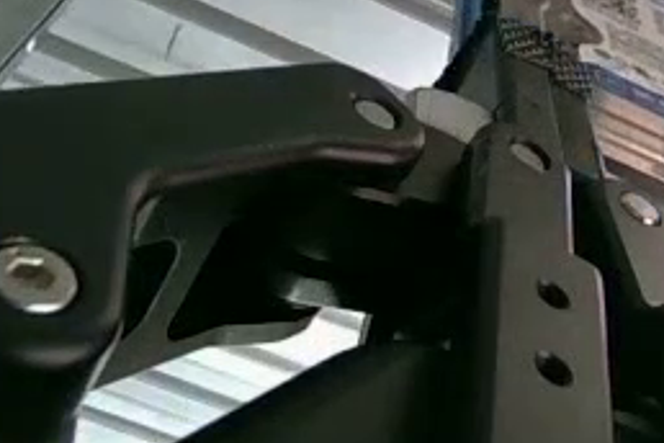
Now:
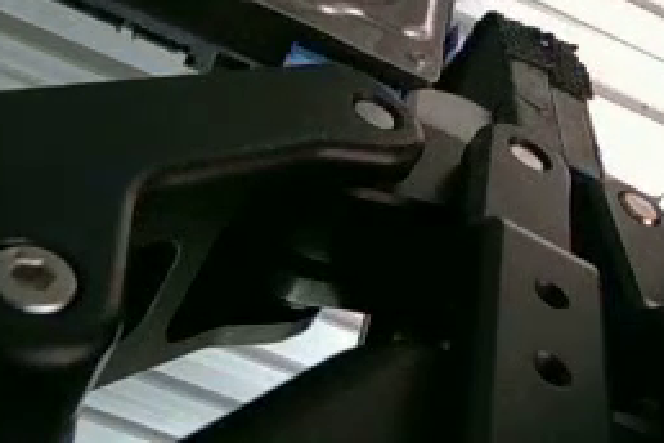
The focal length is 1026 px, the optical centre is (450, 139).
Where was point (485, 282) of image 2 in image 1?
on the gripper
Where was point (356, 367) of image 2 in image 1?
on the gripper
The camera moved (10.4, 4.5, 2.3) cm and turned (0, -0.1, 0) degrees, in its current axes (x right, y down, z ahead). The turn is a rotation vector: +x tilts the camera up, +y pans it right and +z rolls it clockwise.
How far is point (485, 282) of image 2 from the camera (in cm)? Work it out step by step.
Same point in image 1: it moves with the camera, so can't triangulate
Depth ≈ 9.1 cm
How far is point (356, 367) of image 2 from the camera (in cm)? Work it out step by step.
Same point in image 1: it moves with the camera, so can't triangulate
Depth ≈ 8.4 cm
